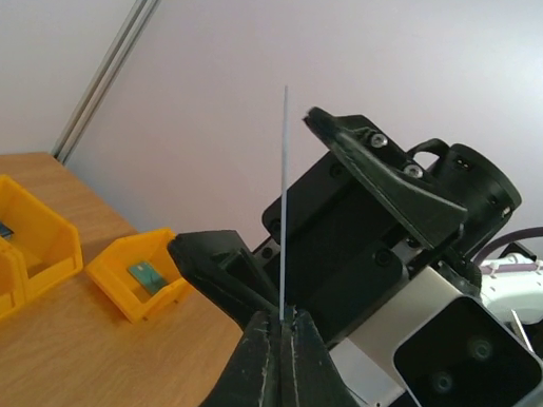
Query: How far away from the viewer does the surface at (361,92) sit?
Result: Approx. 75.3 cm.
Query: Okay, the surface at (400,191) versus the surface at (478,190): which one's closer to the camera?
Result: The surface at (400,191).
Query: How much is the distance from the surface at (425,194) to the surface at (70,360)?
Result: Approx. 53.8 cm.
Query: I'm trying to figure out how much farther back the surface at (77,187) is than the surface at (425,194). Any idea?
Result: Approx. 70.6 cm.
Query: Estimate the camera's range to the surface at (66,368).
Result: Approx. 52.7 cm.
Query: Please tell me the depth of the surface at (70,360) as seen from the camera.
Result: Approx. 53.8 cm.
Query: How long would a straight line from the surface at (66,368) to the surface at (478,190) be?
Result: Approx. 52.2 cm.
